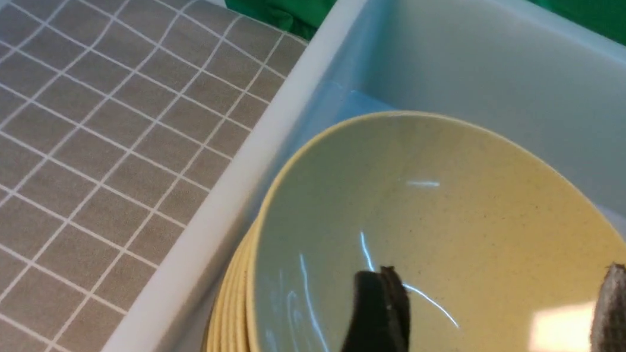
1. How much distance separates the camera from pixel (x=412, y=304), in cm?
About 30.6cm from the camera.
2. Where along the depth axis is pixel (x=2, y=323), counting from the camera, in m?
It's about 0.351m away.
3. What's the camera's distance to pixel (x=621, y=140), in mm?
It's roughly 494mm from the lens.
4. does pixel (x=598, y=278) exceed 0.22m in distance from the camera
yes
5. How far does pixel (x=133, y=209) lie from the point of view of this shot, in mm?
Maybe 420mm.
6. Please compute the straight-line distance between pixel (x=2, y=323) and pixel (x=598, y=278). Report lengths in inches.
roughly 14.3in
